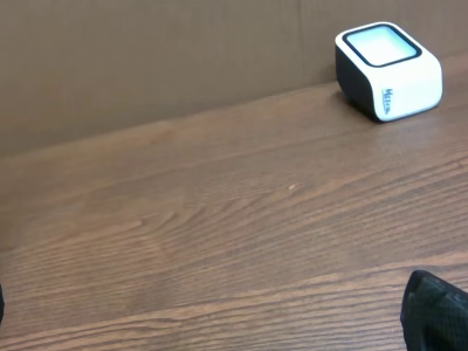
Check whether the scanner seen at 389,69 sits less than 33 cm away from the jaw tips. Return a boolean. False
